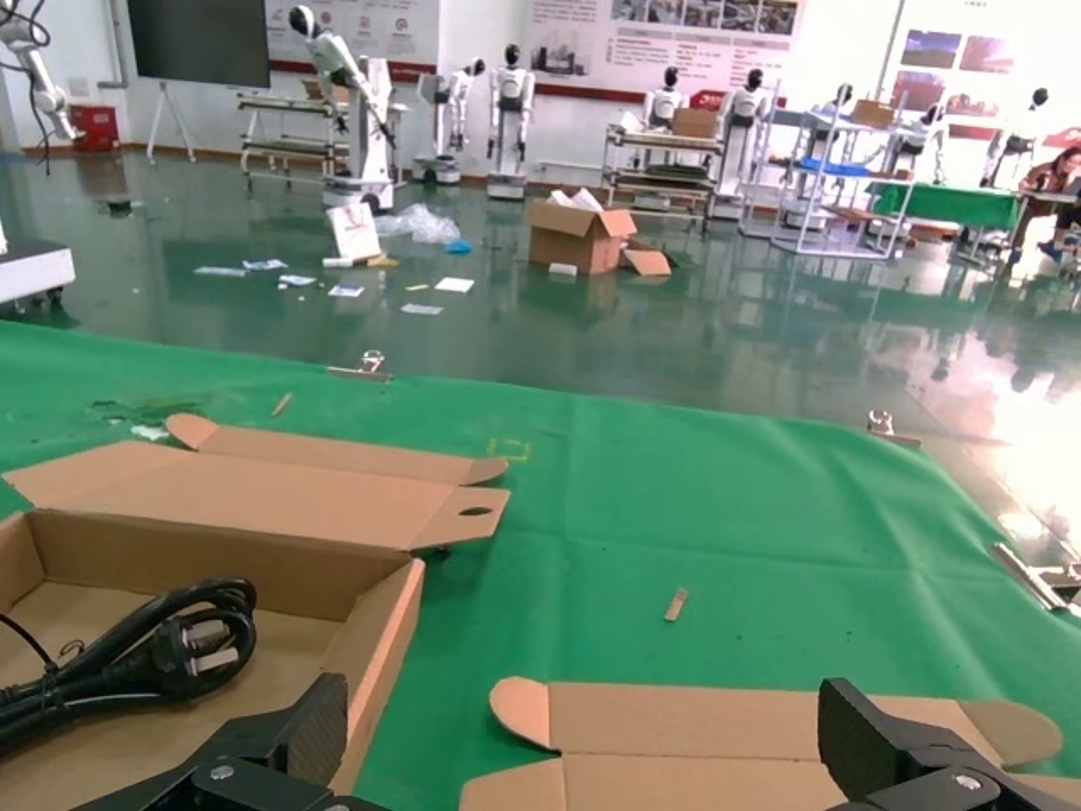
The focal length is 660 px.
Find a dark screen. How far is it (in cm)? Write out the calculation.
Pixel: (195, 38)
Opposite edges: (134, 44), (267, 44)
Size in the image = 267 - 134 = 133 px
Physical size ≈ 109.5 cm
Depth = focal length * physical size / size in the image = 660 * 109.5 / 133 = 543.4 cm
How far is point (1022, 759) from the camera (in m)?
0.357
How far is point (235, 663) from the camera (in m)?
0.342
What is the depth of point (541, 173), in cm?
587.8
